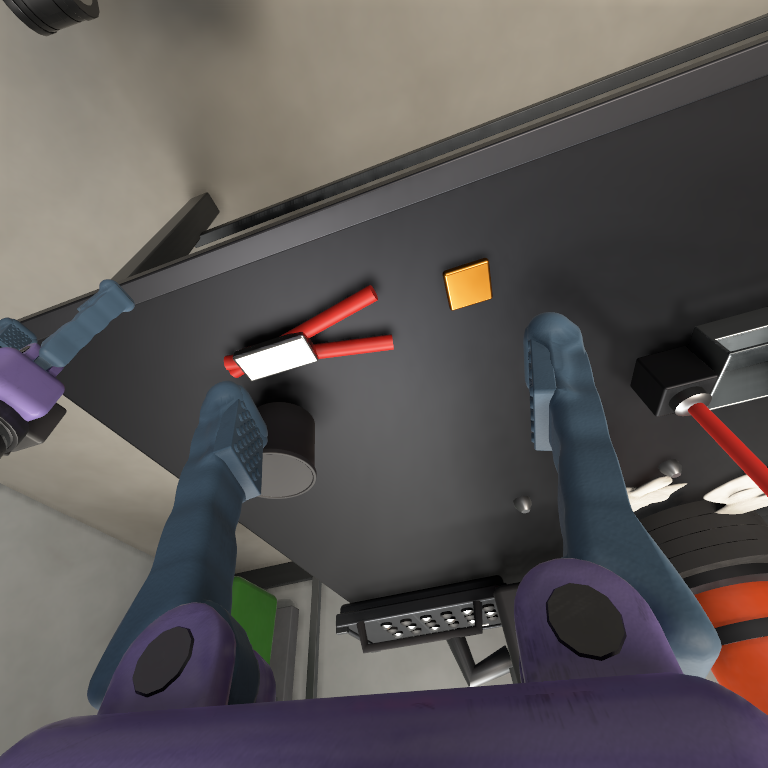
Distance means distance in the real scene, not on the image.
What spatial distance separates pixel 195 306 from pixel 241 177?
857 mm

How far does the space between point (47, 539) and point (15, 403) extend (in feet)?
9.94

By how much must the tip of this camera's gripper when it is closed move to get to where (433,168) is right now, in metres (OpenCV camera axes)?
(0.061, -0.263, 0.305)

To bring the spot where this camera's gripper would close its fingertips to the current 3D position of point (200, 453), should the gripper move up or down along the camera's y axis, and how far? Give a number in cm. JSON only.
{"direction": "down", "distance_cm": 2.3}

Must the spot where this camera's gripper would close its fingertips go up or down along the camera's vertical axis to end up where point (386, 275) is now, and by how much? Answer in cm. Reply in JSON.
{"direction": "up", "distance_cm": 16.3}

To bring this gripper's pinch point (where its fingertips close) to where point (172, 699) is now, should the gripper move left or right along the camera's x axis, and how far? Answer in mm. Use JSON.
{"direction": "left", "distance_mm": 31}

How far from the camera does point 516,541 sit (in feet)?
4.21

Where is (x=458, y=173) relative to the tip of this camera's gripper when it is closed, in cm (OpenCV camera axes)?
(9.3, -26.0, 31.1)

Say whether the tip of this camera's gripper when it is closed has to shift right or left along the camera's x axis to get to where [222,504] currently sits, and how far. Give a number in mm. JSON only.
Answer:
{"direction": "left", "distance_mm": 44}

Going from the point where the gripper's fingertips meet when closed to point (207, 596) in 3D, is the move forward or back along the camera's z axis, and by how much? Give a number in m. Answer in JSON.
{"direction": "back", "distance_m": 0.062}

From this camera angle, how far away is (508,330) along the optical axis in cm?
63.3

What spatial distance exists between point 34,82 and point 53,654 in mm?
2973

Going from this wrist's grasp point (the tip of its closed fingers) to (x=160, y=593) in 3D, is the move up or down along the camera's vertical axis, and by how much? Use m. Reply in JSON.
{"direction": "down", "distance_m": 0.043}

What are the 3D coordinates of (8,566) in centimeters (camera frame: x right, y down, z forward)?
(-221.4, 107.6, 211.6)

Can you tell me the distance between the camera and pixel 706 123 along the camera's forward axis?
44.0 centimetres

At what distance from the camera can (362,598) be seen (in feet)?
5.19

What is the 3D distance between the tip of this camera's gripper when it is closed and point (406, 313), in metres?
0.47

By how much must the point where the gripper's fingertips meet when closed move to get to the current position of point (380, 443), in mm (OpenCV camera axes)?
(-8, 139, 691)

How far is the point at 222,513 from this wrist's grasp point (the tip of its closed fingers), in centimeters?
6.9

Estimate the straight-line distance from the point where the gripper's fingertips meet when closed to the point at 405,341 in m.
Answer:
0.50
